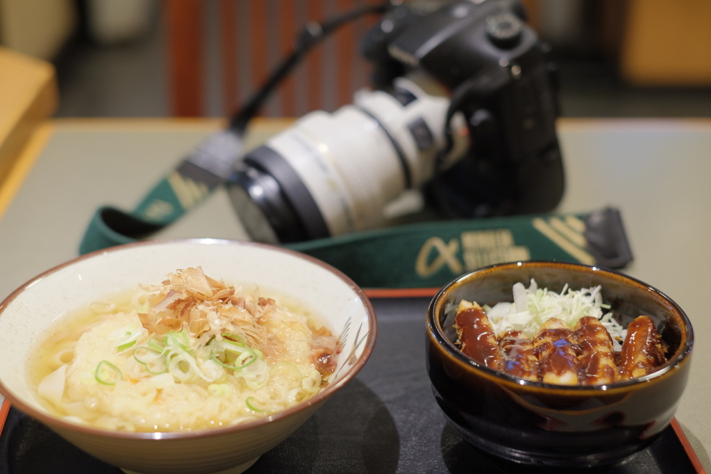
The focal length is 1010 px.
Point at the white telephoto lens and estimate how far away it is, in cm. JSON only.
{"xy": [364, 152], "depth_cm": 74.7}
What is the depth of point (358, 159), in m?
0.744
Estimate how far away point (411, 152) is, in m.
0.763
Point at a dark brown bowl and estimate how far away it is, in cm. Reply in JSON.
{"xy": [548, 405], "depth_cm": 44.4}
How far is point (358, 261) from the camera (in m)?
0.710
